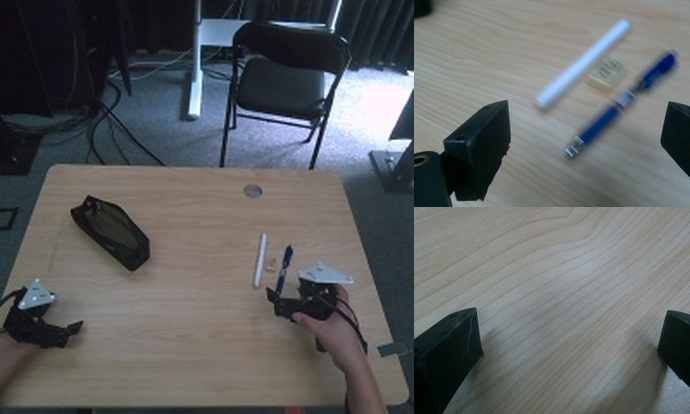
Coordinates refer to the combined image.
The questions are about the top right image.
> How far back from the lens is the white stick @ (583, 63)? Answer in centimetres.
18.3 cm
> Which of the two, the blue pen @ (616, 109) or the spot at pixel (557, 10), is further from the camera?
the spot at pixel (557, 10)
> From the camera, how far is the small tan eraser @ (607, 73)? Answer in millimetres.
169 mm
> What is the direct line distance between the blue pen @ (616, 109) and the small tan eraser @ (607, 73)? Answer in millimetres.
37 mm
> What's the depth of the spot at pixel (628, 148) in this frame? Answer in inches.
5.5 in
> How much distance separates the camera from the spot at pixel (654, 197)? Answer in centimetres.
12.0 cm
